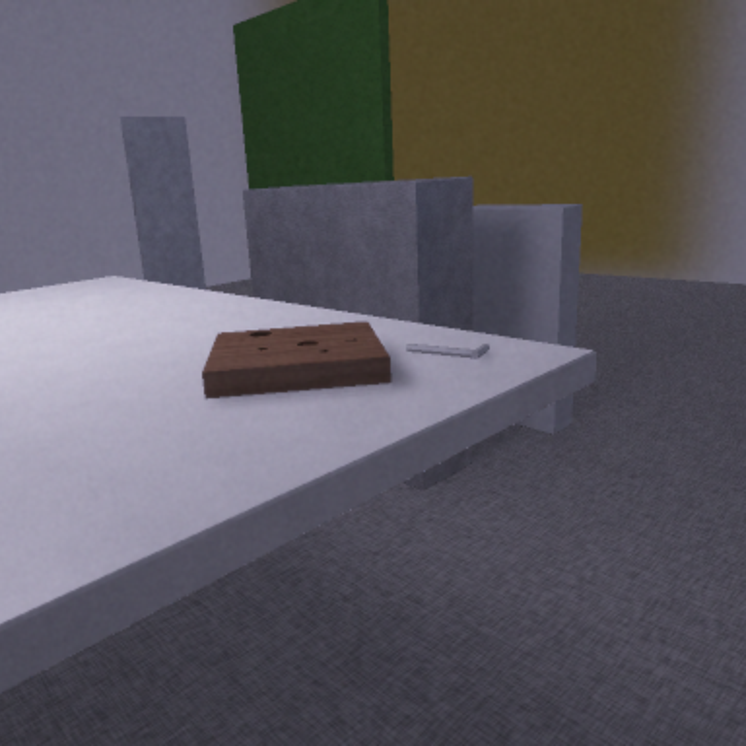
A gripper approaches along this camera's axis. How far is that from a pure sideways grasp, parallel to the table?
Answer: Around 17 deg
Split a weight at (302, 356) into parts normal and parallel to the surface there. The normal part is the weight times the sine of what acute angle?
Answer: Around 88 deg
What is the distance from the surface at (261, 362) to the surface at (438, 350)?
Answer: Around 16.5 cm
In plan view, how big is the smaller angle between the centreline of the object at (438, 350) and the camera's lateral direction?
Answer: Around 30 deg
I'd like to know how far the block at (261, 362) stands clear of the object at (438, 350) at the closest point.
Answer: Around 2.8 cm
